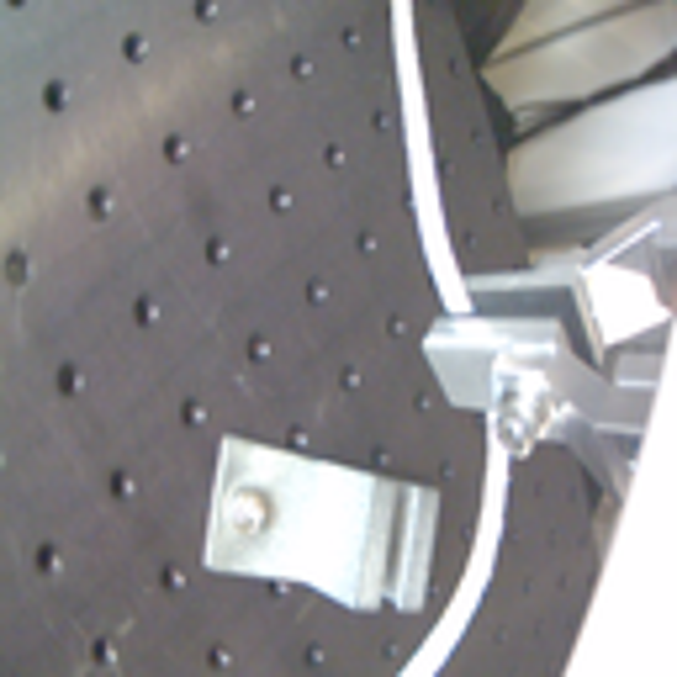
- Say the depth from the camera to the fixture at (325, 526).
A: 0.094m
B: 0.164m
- B
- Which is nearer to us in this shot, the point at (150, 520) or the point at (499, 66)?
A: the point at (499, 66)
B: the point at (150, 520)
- B
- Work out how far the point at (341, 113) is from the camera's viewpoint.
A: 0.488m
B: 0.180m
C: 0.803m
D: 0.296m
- B
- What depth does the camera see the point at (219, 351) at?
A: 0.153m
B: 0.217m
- A
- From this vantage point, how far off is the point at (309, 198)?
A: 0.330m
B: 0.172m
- B
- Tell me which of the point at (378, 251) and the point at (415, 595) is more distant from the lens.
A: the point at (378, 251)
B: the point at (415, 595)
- A
